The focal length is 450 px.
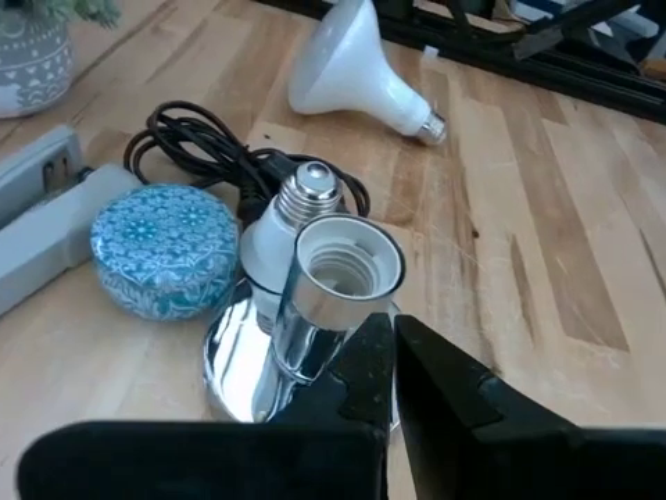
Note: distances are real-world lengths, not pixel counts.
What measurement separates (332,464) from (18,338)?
0.20 metres

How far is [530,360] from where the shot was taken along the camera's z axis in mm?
242

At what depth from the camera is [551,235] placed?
323 millimetres

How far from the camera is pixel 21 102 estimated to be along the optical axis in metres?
0.26

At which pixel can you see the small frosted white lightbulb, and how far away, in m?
(280, 228), 0.191 m

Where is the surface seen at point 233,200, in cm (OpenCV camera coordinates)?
(-6.1, -3.0, 27.5)

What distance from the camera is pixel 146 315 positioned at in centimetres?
19.4

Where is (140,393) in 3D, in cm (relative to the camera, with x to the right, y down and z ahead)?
(-7.9, 5.9, 18.4)

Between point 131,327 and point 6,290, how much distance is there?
5.0 cm

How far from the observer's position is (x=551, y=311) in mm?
270

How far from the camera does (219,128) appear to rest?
261 millimetres

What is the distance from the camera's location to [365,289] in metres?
0.17

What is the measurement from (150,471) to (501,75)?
55.1 centimetres

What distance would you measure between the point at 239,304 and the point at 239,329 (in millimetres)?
12

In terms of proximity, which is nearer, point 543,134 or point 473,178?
point 473,178

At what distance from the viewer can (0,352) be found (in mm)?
183

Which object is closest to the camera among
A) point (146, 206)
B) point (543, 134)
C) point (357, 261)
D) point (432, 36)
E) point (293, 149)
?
point (357, 261)

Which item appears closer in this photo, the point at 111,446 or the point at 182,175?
the point at 111,446
